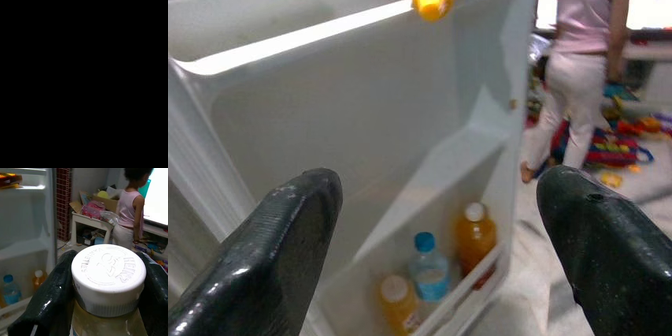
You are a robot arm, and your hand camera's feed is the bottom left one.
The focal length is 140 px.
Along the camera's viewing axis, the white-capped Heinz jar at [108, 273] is 6.5 cm out.
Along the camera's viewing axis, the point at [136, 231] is 102.3 cm out.
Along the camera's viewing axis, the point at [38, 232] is 55.9 cm out.
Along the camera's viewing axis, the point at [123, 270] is 6.6 cm out.
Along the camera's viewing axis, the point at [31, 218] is 51.8 cm out.
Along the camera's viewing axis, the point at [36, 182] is 46.2 cm out.
